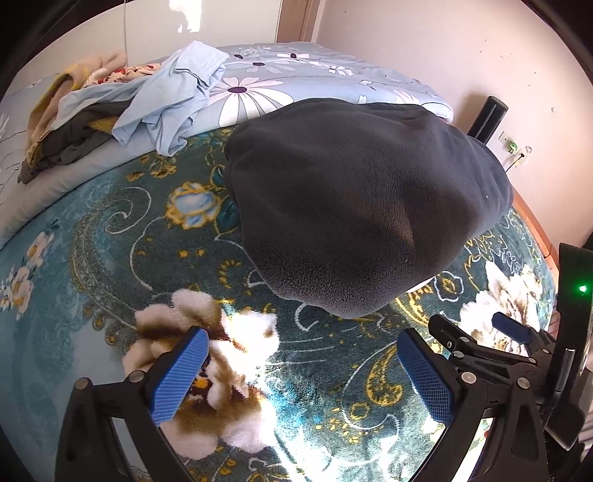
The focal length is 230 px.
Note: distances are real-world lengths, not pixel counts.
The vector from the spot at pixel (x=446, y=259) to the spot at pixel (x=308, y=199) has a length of 10.9 cm.
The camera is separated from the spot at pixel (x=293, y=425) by 15.4 cm.
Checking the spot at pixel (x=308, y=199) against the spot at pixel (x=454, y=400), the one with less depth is the spot at pixel (x=454, y=400).
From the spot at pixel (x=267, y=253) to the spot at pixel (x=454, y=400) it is 11.0 cm.
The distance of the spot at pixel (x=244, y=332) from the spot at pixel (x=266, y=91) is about 41.1 cm.
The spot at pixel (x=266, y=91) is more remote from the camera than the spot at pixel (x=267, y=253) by 22.2 cm.
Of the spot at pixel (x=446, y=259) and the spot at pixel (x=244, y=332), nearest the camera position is the spot at pixel (x=446, y=259).
